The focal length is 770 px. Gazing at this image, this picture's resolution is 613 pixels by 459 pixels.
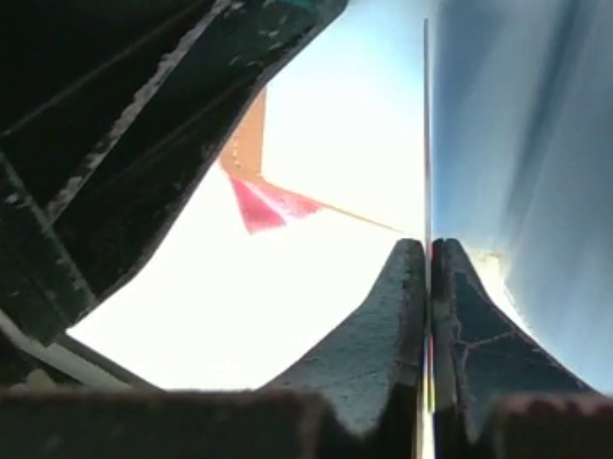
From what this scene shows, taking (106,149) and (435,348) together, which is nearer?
(435,348)

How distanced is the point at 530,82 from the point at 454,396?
3.78 inches

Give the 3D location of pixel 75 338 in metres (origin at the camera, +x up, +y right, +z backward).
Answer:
(-0.039, -0.082, -0.300)

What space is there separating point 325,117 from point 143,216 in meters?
0.060

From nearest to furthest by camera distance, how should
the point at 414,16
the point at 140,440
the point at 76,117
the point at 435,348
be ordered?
the point at 140,440
the point at 435,348
the point at 76,117
the point at 414,16

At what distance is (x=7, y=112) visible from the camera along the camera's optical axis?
105 mm

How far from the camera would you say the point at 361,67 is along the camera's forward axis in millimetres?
165

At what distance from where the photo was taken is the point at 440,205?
17.9 centimetres

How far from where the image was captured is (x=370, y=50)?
0.530 ft

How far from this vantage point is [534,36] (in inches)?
5.78

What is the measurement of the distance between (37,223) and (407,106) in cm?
8.7

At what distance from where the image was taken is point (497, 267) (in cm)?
18.5

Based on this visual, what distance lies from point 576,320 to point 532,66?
5.7cm

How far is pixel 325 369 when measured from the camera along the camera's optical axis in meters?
0.085

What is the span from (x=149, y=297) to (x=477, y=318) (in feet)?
0.589

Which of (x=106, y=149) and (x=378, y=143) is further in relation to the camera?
(x=378, y=143)

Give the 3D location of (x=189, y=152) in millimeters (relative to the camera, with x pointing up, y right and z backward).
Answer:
(14, -19, -136)

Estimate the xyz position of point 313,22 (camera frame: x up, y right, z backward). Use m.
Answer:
(0.041, 0.002, -0.151)

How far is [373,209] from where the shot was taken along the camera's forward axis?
0.188 m

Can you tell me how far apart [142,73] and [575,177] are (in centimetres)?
9.0

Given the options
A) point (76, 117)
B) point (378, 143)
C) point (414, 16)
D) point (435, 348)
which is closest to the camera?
point (435, 348)

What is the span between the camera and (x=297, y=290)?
0.745 feet

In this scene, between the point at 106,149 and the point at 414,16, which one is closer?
the point at 106,149
